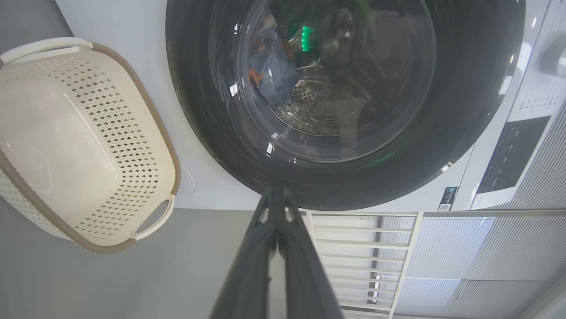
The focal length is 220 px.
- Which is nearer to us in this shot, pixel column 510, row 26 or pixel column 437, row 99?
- Pixel column 510, row 26
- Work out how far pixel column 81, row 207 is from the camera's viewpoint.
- 0.386 m
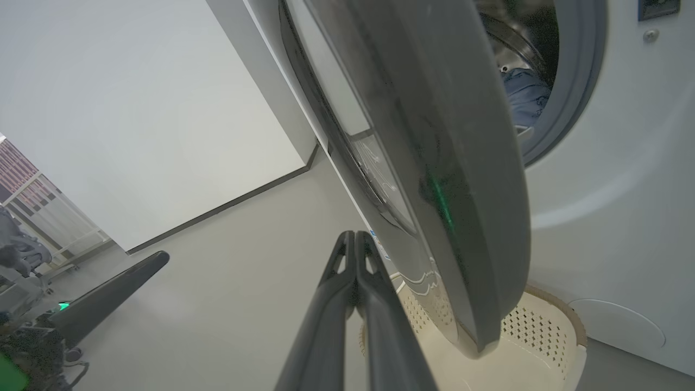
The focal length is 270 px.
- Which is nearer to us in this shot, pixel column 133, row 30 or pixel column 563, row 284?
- Pixel column 563, row 284
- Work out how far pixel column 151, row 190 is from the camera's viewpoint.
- 1.868 m
